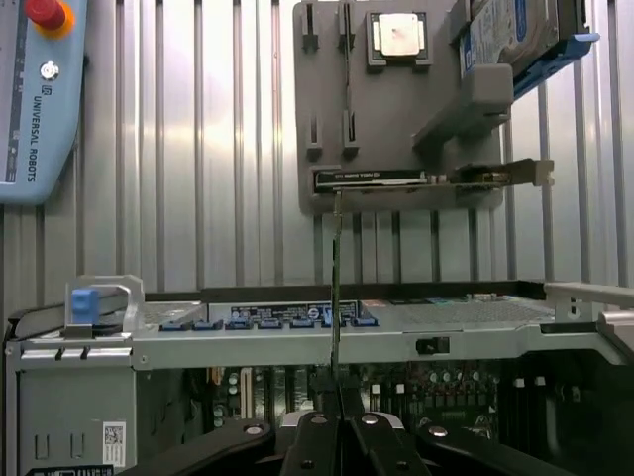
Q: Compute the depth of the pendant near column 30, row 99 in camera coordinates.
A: Estimated at 36 cm.
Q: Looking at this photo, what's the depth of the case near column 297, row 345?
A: About 22 cm.
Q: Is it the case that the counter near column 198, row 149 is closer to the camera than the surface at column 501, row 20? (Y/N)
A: N
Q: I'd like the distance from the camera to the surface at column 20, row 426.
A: Looks like 22 cm.
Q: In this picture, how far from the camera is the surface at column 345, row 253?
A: 40 cm, roughly.
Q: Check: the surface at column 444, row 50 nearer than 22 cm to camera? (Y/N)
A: N
